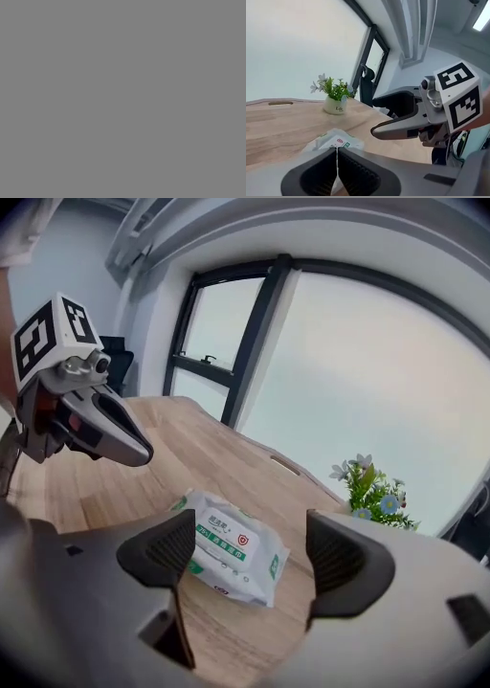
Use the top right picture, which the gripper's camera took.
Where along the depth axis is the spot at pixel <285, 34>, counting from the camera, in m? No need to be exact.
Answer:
Depth: 0.47 meters.
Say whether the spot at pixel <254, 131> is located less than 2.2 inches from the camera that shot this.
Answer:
No
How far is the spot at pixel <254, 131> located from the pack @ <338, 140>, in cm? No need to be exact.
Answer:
Roughly 25 centimeters in a straight line.
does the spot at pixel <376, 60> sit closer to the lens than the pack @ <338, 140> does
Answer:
No
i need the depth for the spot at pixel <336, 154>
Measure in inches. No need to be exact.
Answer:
4 inches from the camera.
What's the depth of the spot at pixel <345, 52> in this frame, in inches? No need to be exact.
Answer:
I'd estimate 45 inches.
